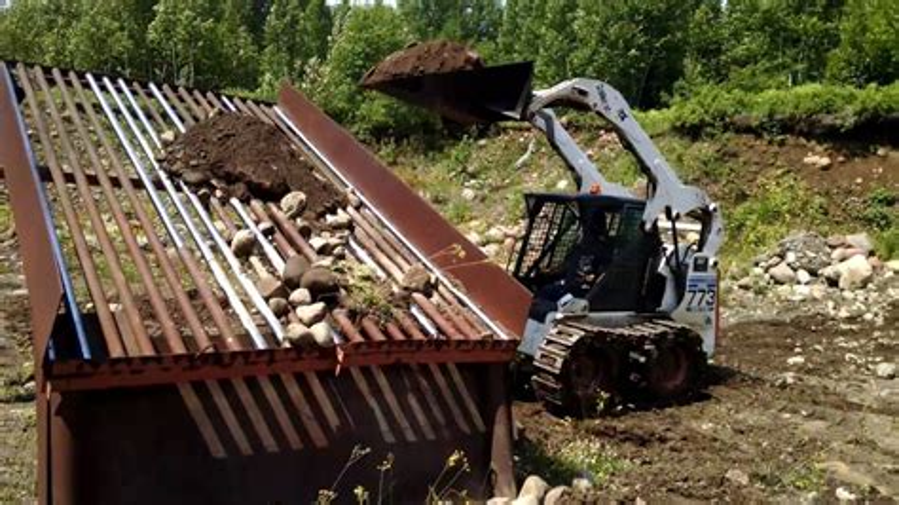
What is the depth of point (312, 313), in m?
5.508
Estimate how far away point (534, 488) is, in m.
5.871
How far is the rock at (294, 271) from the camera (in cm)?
588.7
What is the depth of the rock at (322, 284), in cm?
579.7
